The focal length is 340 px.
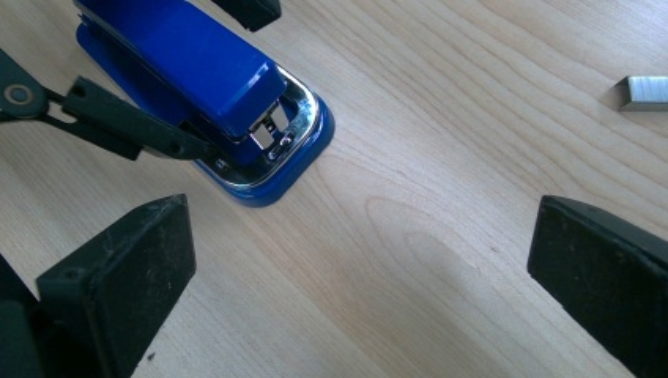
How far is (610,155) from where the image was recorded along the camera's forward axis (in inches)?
5.65

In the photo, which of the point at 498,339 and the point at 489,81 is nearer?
the point at 498,339

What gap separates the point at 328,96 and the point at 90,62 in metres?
0.126

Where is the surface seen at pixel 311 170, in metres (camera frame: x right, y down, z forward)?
(-0.010, -0.008, 0.152)

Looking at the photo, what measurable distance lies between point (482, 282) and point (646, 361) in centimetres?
7.6

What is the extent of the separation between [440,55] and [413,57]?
0.49 inches

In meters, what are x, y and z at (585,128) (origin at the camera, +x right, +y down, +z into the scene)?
(0.109, -0.026, 0.147)

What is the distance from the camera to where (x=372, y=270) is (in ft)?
0.459

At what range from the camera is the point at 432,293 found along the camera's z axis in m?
0.136

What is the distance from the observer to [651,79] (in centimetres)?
14.2

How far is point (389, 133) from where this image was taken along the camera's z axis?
15.4cm

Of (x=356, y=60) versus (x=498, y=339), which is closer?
(x=498, y=339)

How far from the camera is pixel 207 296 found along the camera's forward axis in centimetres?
14.3

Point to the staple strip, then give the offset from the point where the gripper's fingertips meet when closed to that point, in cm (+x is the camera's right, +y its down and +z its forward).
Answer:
(642, 93), offset (11.9, -4.6, 2.9)

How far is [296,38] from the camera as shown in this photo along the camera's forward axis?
0.556 feet

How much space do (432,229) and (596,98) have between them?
94 mm

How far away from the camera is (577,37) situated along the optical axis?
158 mm

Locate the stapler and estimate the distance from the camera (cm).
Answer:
(197, 79), 9.8 cm
